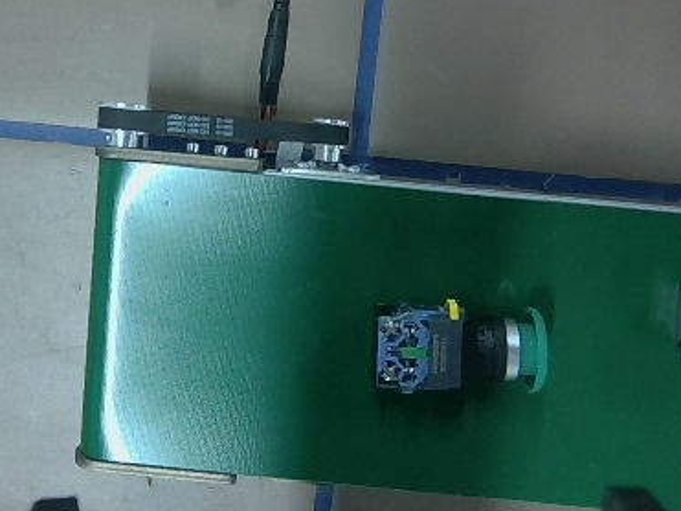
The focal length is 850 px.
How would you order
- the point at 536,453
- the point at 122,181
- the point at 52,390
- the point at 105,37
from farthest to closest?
the point at 52,390, the point at 105,37, the point at 536,453, the point at 122,181

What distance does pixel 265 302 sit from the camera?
40.9cm

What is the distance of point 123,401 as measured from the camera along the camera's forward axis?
1.354 feet

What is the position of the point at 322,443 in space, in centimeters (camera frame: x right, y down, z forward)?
(-0.9, 9.1, 41.9)

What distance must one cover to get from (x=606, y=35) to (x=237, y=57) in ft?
0.655

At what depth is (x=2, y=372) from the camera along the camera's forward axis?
48.3cm

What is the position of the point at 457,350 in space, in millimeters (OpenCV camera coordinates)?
(54, 43, 401)

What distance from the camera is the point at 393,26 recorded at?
18.13 inches

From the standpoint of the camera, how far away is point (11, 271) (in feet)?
1.552

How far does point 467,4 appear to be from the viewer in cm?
46.1

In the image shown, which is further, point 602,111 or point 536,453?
point 602,111

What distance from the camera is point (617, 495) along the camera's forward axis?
14.7 cm

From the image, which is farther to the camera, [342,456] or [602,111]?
[602,111]

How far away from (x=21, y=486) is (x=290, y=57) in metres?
0.294

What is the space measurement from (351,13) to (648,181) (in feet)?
0.614

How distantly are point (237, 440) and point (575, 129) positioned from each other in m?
0.246

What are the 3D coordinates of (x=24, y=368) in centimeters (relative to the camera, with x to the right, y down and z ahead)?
(-18.2, 6.5, 48.3)

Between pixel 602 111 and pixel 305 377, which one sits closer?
pixel 305 377

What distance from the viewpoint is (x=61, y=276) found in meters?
0.475

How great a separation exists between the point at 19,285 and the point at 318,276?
185 millimetres

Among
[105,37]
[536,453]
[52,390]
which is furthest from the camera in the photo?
[52,390]

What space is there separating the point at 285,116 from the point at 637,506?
352mm

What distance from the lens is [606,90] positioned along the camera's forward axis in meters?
0.472
